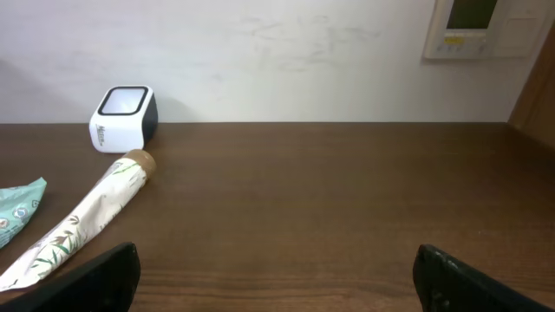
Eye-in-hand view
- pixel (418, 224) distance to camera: 351 mm
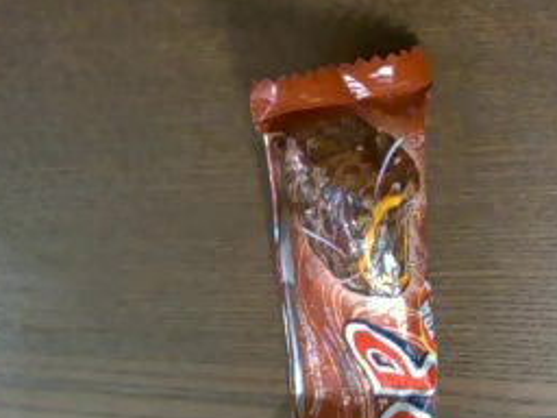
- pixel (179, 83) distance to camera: 217 mm
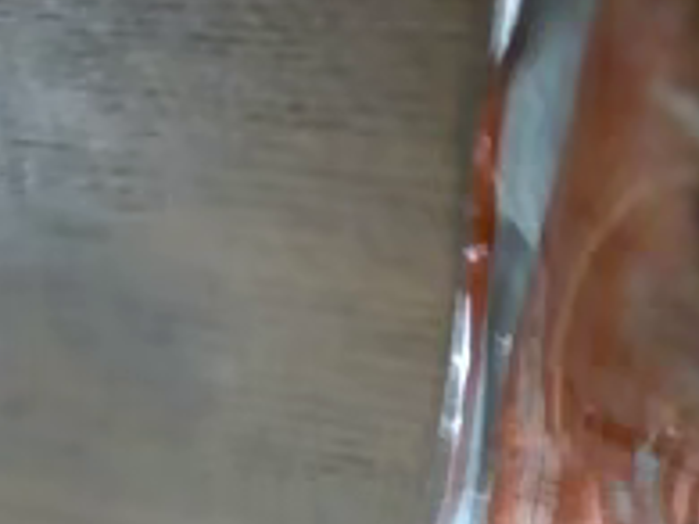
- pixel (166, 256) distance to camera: 108 mm
